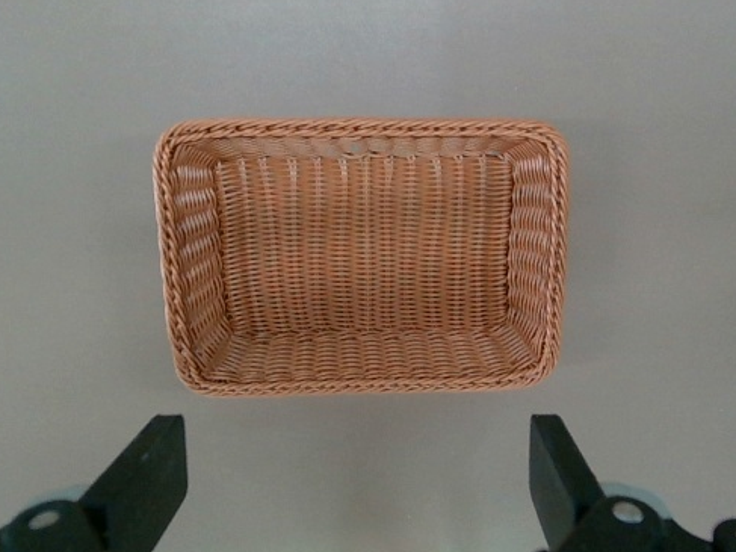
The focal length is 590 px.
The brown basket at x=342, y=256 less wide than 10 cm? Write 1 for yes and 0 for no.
0

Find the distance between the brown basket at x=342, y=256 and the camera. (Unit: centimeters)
55.4 cm

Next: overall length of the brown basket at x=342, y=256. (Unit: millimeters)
342 mm

